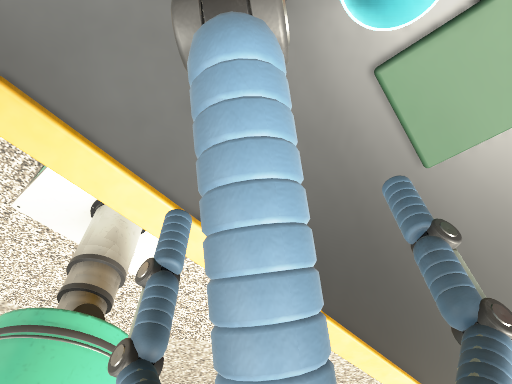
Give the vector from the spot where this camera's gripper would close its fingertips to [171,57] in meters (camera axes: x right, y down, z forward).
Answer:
(-0.086, -0.100, 0.137)

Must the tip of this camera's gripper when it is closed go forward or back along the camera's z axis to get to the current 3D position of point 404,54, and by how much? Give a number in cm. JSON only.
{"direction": "forward", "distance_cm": 12.8}

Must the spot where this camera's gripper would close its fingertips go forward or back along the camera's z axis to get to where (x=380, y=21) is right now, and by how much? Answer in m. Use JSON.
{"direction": "forward", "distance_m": 0.047}

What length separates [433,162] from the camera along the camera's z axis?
37.6 centimetres

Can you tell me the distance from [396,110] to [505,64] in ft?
0.315

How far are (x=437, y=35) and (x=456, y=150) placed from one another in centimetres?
13.0

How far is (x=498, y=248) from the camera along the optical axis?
485 mm

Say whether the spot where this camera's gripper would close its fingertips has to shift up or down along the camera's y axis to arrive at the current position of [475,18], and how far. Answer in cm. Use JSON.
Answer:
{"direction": "up", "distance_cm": 12.0}

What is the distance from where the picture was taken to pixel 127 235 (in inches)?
41.83

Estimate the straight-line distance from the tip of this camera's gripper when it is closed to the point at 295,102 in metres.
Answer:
0.182

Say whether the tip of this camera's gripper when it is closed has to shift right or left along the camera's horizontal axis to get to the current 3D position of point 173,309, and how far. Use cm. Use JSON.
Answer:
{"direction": "left", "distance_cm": 4.7}

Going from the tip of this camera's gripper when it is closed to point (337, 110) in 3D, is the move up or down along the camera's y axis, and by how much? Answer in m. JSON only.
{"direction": "up", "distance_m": 0.060}

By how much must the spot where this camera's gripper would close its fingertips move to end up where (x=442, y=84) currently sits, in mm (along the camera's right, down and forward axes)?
(163, -78, 144)

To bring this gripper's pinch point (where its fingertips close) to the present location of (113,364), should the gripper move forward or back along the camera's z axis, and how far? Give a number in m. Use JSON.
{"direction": "back", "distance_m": 0.037}

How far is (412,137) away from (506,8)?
12.7 centimetres

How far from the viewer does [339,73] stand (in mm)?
322

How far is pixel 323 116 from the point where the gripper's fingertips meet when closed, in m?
0.194

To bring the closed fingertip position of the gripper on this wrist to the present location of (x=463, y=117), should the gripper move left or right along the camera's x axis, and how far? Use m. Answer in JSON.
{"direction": "right", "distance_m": 0.196}

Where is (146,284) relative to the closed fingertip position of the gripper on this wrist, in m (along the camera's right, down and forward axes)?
(-0.061, 0.065, -0.011)

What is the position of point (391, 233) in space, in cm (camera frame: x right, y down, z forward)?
(18.3, 5.6, 46.5)
